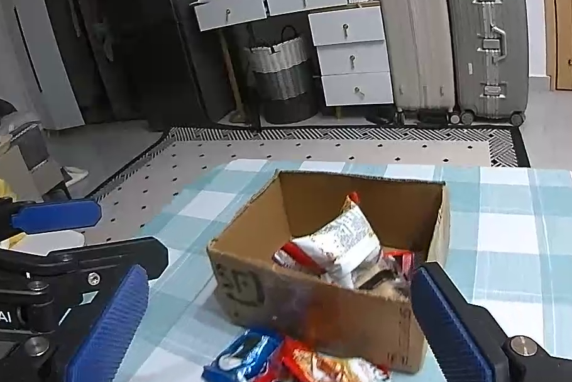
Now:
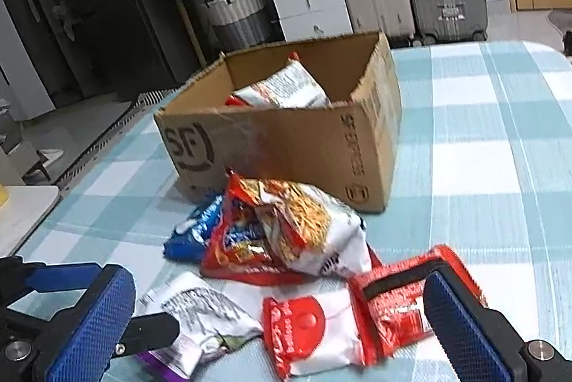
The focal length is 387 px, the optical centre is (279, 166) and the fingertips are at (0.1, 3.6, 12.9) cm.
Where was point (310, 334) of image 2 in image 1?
out of view
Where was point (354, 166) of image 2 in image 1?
[400, 341]
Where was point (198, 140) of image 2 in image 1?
[250, 284]
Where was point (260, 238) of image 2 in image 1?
out of view
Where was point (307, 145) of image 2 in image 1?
[359, 316]
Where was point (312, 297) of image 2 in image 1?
out of view
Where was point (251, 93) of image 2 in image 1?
[308, 243]
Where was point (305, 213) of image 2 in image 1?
out of view
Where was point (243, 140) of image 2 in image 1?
[297, 297]
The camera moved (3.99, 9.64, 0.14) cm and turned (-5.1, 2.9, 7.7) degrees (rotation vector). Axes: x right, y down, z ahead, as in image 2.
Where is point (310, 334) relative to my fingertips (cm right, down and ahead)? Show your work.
Same point in image 1: out of view, so can't triangulate
Depth ≈ 20.5 cm
Right of the camera ≈ 1.8 cm
Down from the camera ≈ 9.5 cm
From the fingertips = (right, down, depth) − fingertips = (1.8, 9.5, 20.5) − (0.1, 3.6, 12.9) = (1.7, 5.9, 7.6) cm
Between the fingers? no
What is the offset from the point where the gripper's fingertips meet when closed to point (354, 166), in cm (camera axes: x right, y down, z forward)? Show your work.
Same point in image 1: (400, 341)
Lens distortion: too large to triangulate
Depth ≈ 27.6 cm
Right of the camera = (x − centre x) × depth / focal length = (354 − 279) × 27.6 / 387 = 5.3 cm
Down from the camera = (y − centre y) × depth / focal length = (166 − 166) × 27.6 / 387 = 0.0 cm
From the fingertips = (right, down, depth) − fingertips = (5.3, 0.0, 27.6) − (0.1, 3.6, 12.9) = (5.2, -3.6, 14.7) cm
Between the fingers? no
